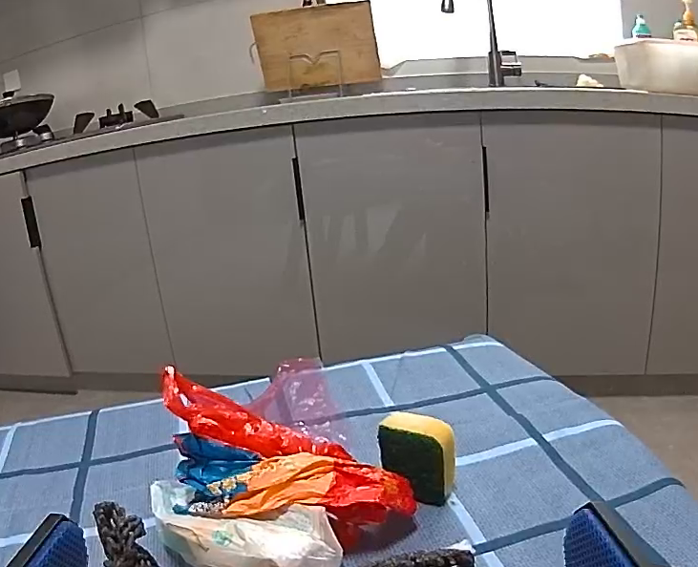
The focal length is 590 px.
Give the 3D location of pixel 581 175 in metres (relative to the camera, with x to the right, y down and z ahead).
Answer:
(0.524, -0.253, 1.252)

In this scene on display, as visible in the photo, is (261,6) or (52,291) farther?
(261,6)

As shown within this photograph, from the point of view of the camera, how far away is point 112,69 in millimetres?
1924

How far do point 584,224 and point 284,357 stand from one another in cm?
83.2

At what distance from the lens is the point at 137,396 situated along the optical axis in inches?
65.18

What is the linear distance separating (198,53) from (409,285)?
111.9cm

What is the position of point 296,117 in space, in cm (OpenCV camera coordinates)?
(-11.7, -38.3, 132.1)

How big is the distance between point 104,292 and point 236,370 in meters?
0.44

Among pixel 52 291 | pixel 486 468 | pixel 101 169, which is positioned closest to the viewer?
pixel 486 468

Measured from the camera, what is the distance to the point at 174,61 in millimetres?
1884

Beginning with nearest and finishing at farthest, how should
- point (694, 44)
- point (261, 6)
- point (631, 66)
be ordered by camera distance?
point (694, 44) → point (631, 66) → point (261, 6)

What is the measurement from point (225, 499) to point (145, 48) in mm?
1906

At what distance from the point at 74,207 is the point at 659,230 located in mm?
1504

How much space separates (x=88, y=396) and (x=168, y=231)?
63.5cm

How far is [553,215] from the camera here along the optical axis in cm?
129.5

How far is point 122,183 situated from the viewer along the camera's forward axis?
145.2 cm

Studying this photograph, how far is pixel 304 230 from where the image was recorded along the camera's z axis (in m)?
1.42

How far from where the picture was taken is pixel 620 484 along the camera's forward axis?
43.0 cm

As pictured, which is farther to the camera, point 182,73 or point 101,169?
point 182,73

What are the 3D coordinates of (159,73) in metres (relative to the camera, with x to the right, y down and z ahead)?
(-0.647, -0.747, 1.905)

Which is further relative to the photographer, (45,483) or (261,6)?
(261,6)

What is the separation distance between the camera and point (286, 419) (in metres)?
0.46

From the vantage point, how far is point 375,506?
37.9 centimetres
